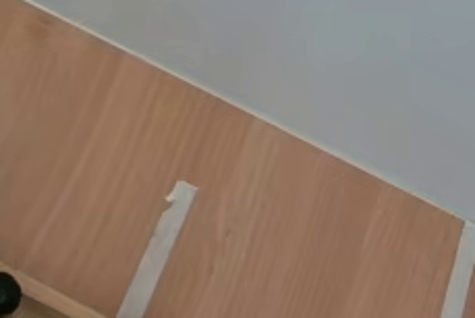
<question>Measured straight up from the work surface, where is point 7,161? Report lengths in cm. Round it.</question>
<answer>Roughly 0 cm.</answer>
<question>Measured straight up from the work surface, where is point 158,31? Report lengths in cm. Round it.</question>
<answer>Roughly 3 cm.</answer>
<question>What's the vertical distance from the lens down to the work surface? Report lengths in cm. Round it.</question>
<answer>Roughly 39 cm.</answer>
